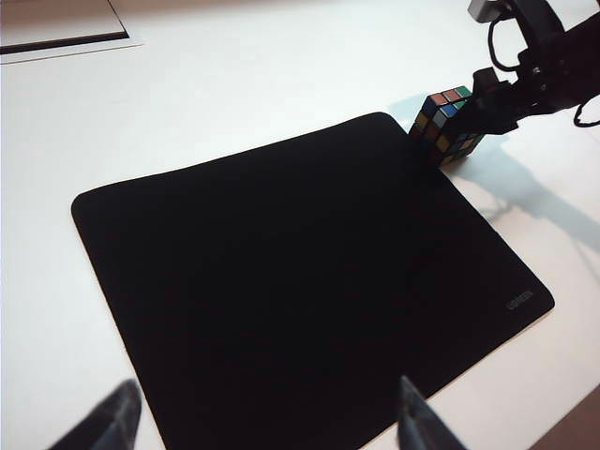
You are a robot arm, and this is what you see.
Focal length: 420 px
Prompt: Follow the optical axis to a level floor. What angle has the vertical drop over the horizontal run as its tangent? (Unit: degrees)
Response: 54 degrees

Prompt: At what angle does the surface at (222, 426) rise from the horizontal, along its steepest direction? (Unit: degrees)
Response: 1 degree

